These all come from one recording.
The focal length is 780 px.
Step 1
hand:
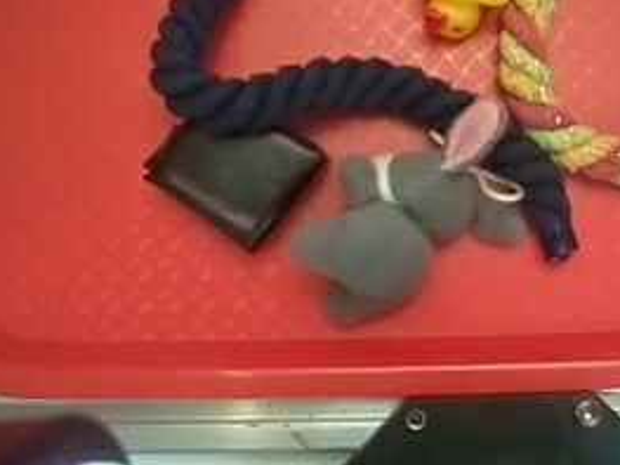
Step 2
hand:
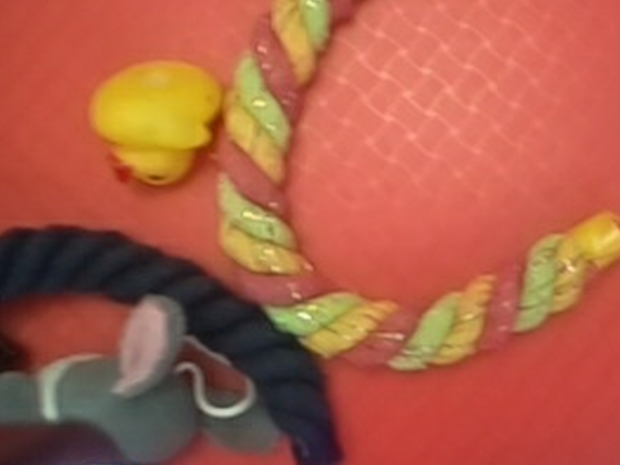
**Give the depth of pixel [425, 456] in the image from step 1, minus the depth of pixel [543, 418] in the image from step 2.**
6.4cm.

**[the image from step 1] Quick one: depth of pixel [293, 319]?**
29.7cm.

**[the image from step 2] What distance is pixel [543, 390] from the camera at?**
21.5cm.

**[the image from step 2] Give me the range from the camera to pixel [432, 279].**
22.0cm.

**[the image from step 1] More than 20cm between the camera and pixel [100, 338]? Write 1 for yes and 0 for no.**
1

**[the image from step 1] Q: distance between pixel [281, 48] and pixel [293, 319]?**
10.3cm.

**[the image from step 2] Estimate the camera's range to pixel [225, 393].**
21.3cm.

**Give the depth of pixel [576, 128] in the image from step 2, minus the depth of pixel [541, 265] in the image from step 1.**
-7.2cm.

